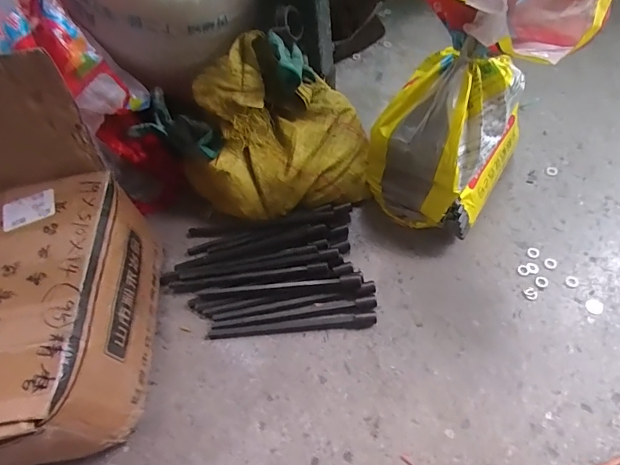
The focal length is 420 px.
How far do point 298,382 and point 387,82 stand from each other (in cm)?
59.5

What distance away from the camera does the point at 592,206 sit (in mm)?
636

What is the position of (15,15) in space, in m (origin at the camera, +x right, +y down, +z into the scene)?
(-0.316, -0.233, 0.463)

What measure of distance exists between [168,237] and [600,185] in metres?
0.713

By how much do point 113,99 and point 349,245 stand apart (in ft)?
1.246

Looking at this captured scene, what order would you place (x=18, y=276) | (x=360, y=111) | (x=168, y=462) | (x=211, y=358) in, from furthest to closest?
1. (x=360, y=111)
2. (x=211, y=358)
3. (x=168, y=462)
4. (x=18, y=276)

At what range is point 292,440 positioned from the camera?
0.512 m

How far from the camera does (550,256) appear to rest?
597 millimetres

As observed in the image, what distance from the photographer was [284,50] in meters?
0.612

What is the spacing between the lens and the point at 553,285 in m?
0.575

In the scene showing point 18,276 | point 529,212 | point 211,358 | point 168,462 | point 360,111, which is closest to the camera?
point 18,276

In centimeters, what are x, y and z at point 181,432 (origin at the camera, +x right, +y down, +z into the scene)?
(-16.2, 25.4, 53.6)

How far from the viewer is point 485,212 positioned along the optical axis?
2.126ft

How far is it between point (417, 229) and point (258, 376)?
0.320 m

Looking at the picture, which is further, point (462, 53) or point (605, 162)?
point (605, 162)

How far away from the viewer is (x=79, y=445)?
443 mm

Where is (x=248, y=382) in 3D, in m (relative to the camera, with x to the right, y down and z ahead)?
(-0.080, 0.200, 0.558)

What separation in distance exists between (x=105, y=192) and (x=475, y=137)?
475 millimetres

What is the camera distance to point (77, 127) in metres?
0.499

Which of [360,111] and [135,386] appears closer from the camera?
[135,386]

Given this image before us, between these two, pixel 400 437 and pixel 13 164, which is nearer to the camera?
pixel 400 437

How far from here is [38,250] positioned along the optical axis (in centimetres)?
47.7

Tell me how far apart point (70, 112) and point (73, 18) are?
0.282 metres
